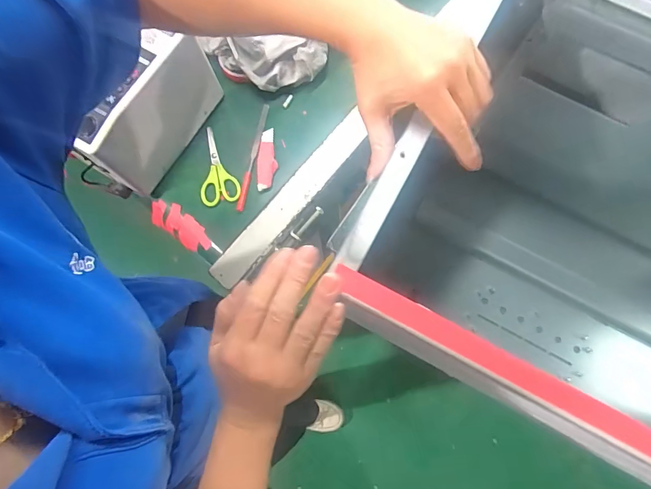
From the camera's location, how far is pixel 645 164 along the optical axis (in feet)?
1.422

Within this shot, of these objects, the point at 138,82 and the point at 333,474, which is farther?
the point at 333,474

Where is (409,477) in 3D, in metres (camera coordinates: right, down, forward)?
(0.258, 0.713, 1.195)

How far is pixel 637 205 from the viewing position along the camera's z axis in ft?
1.635

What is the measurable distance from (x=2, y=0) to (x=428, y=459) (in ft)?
4.466

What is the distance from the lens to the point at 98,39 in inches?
10.41

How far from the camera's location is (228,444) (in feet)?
0.941

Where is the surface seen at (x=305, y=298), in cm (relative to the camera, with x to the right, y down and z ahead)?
(-1.3, 3.5, 25.0)

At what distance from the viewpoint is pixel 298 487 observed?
1.195 m

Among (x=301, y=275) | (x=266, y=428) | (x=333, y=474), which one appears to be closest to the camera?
(x=301, y=275)

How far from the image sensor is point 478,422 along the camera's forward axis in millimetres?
1215

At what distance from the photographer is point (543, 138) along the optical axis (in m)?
0.472

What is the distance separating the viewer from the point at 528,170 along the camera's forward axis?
528mm

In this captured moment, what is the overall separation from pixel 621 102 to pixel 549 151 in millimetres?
92

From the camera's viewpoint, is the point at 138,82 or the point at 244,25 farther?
the point at 138,82

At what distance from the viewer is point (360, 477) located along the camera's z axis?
1212mm

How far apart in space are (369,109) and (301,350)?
17.2 centimetres

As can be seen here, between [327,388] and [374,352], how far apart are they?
19.0 cm

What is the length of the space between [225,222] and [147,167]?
5.38 inches

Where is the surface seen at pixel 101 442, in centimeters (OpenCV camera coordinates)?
(-12.9, 11.4, 22.4)

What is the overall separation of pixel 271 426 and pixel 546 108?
42.5 centimetres

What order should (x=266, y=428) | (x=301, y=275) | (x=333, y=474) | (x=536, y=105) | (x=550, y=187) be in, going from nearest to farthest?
(x=301, y=275) < (x=266, y=428) < (x=536, y=105) < (x=550, y=187) < (x=333, y=474)

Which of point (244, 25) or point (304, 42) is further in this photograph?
point (304, 42)
